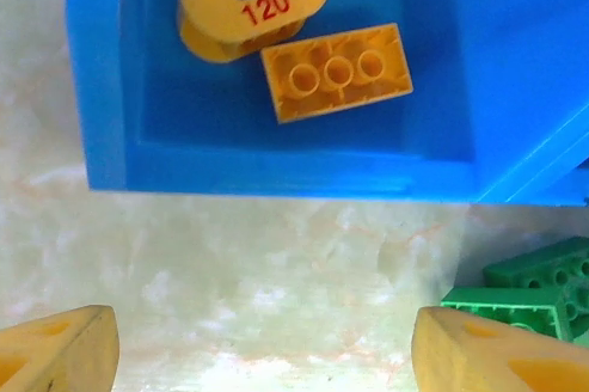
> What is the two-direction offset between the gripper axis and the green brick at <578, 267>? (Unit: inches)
6.0 in to the right, 3.3 in down
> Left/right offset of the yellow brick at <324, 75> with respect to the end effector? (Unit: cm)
2.4 cm to the right
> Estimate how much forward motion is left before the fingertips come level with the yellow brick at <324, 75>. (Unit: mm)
121 mm
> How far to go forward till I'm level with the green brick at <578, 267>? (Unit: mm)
104 mm
